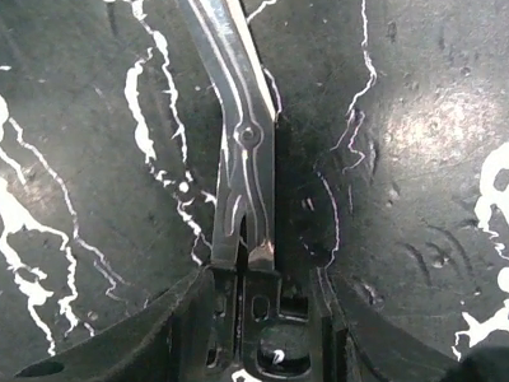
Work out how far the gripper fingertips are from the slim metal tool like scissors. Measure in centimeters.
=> 1.0
